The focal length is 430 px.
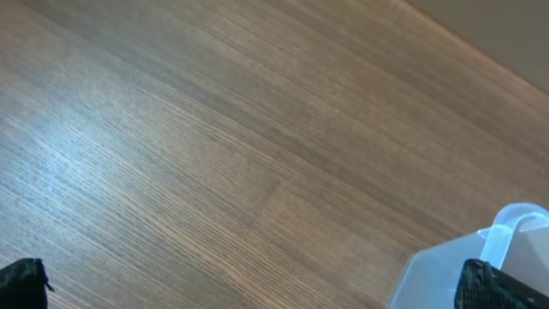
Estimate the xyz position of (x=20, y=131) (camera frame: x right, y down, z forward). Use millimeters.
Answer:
(-219, -20, 358)

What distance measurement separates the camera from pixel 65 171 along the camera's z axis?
1.173ft

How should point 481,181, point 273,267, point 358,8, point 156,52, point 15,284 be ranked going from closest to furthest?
1. point 15,284
2. point 273,267
3. point 156,52
4. point 481,181
5. point 358,8

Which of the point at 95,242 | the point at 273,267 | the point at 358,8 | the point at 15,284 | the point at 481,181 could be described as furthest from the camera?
the point at 358,8

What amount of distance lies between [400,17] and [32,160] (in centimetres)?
41.4

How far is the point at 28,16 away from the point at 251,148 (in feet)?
0.81

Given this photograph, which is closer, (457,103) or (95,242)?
(95,242)

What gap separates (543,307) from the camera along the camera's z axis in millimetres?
74

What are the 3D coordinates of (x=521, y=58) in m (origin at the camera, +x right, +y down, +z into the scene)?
(0.281, -0.109, 0.491)

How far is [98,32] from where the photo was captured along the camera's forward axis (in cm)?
40.2

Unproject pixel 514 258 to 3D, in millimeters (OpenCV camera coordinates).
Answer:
(185, 80, 343)

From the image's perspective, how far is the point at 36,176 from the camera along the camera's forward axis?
13.80 inches

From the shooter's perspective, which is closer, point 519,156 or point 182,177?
point 182,177

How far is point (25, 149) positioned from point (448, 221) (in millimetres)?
395

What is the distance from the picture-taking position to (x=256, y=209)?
0.39 m

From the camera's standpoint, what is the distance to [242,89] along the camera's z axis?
0.42 meters

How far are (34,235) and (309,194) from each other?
236mm

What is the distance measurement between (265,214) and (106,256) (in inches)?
5.46

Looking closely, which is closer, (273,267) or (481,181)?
(273,267)

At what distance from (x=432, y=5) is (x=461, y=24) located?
0.04 metres

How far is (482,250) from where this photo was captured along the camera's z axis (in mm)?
277

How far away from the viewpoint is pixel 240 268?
370mm

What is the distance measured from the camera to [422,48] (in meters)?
0.49
